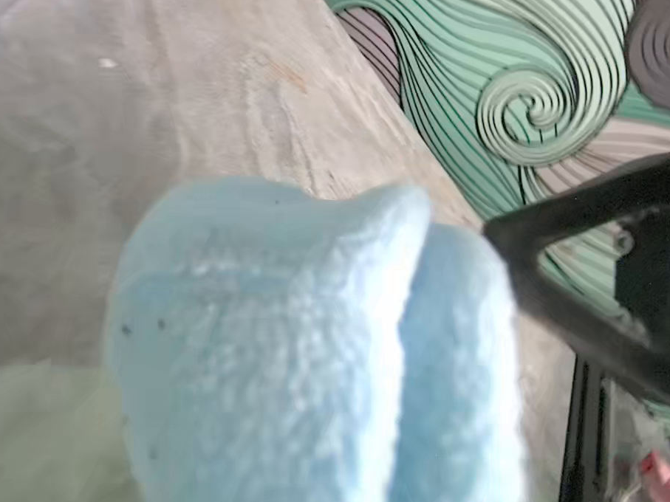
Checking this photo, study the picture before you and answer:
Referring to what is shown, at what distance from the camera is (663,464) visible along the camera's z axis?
0.534 m

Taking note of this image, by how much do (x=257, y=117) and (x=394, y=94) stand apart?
0.304 metres

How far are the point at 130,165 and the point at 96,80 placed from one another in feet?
0.188

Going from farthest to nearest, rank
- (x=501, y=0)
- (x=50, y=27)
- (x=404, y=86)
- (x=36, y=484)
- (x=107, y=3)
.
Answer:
(x=404, y=86) > (x=501, y=0) > (x=107, y=3) > (x=50, y=27) > (x=36, y=484)

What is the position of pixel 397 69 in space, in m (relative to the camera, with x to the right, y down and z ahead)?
(0.075, -0.213, 0.618)

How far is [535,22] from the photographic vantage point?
543 mm

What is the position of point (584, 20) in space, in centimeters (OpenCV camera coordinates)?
(25.2, -22.3, 52.7)

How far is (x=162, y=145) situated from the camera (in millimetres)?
301

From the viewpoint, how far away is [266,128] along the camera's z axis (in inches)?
14.95

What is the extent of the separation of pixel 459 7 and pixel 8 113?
1.601 feet

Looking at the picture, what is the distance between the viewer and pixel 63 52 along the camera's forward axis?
0.274 m

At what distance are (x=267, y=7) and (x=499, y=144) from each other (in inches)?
12.59

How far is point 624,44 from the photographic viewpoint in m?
0.524

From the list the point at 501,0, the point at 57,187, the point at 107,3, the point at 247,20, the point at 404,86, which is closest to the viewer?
the point at 57,187

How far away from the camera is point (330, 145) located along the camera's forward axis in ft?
1.412

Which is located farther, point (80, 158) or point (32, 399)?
point (80, 158)

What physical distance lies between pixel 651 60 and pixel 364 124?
0.294 meters

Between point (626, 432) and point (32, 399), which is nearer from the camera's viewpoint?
point (32, 399)

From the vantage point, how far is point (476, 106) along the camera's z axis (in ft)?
1.984

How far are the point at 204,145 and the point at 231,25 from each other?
0.134 meters

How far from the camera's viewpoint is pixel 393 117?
0.531 metres

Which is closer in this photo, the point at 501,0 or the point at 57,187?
the point at 57,187

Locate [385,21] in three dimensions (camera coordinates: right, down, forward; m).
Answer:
(0.058, -0.263, 0.599)
